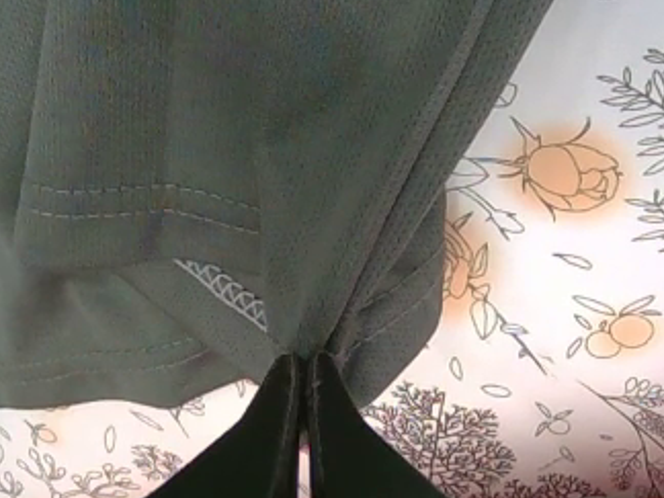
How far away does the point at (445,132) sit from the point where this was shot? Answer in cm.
~14.7 centimetres
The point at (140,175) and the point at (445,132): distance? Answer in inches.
~2.7 inches
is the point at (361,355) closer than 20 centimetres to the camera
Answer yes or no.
yes
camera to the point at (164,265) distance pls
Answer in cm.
~19.0 centimetres
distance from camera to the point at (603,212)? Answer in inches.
~6.7 inches
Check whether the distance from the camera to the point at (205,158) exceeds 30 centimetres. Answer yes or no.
no
